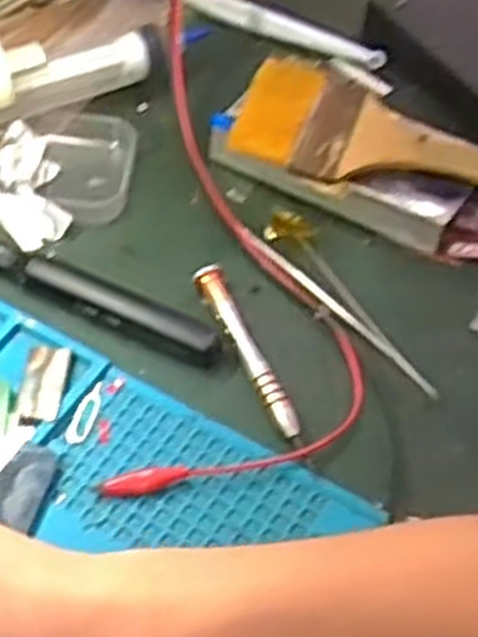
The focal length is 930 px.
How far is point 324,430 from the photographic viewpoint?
1.301 ft

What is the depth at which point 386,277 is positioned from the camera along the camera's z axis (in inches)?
17.91

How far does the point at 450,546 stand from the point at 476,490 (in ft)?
0.30

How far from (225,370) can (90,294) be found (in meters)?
0.07

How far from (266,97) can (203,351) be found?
13.8 cm

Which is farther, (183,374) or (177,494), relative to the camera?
(183,374)

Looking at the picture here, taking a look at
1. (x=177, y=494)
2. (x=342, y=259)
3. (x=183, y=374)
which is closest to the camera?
(x=177, y=494)

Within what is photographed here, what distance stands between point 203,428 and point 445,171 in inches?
6.70

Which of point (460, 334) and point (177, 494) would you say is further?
point (460, 334)

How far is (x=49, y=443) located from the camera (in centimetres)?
38.5

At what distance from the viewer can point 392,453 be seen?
398 millimetres

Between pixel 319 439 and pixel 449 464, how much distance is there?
53 mm

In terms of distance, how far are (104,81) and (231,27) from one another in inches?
3.65

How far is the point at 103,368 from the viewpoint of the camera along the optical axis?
0.41m

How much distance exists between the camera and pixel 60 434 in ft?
1.27

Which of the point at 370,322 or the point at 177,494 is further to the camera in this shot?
the point at 370,322

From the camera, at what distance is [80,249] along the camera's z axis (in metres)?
0.46

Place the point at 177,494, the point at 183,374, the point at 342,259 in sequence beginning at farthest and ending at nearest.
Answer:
the point at 342,259
the point at 183,374
the point at 177,494

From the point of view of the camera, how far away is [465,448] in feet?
1.30

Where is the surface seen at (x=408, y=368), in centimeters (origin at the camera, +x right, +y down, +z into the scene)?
(7.2, 2.3, 41.9)

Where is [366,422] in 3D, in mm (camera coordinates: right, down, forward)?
(54, 45, 406)

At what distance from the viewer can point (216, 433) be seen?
1.292ft

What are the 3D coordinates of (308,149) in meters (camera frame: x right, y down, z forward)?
(0.031, -0.076, 0.469)
